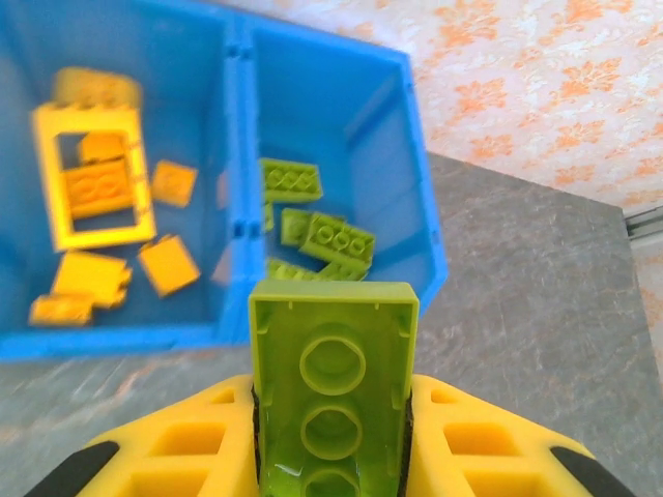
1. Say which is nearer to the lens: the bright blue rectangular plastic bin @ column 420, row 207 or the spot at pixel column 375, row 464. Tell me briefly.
The spot at pixel column 375, row 464, I think.
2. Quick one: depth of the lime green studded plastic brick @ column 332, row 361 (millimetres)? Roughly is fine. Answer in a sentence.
Its depth is about 81 mm.
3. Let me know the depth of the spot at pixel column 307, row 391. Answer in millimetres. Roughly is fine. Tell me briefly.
Close to 82 mm.
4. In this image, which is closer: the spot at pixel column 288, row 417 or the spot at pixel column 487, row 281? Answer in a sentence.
The spot at pixel column 288, row 417 is closer to the camera.
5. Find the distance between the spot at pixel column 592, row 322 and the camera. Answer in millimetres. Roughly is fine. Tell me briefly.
527 mm from the camera.
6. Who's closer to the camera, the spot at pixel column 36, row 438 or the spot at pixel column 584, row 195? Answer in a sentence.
That's the spot at pixel column 36, row 438.
